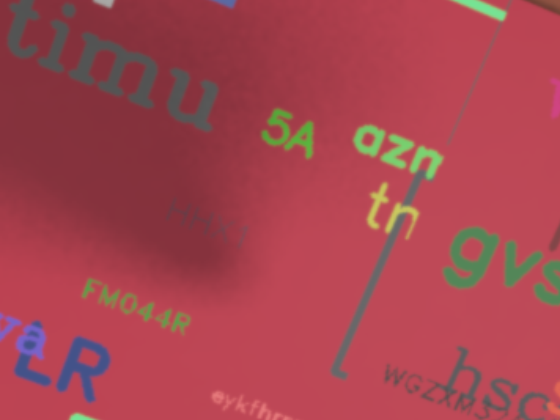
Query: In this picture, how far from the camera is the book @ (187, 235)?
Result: 5.8 inches
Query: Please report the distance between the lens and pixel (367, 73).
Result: 5.5 inches
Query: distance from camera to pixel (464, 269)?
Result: 5.8 inches
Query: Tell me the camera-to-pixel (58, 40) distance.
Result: 5.5 inches
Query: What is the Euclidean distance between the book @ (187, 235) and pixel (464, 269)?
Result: 1.9 inches
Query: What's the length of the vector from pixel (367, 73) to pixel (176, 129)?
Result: 1.3 inches
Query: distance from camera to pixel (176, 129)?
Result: 5.6 inches
